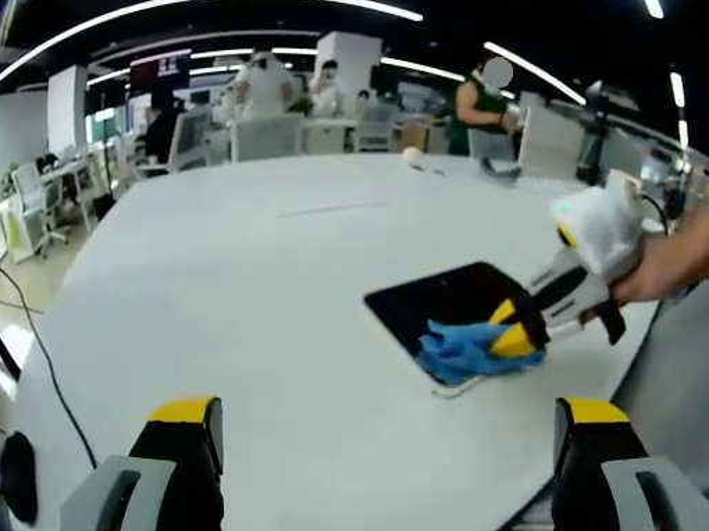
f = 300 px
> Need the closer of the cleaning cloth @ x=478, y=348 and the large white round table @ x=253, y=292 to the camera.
The cleaning cloth sits closer.
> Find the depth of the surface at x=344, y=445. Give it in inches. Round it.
Its depth is about 8 inches.
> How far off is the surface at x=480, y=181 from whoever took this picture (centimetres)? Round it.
It's 97 centimetres away.
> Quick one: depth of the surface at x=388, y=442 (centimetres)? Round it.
Looks like 20 centimetres.
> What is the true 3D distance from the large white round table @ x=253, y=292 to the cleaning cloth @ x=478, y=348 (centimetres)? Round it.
About 27 centimetres, straight-line.
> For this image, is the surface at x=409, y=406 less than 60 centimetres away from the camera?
Yes.
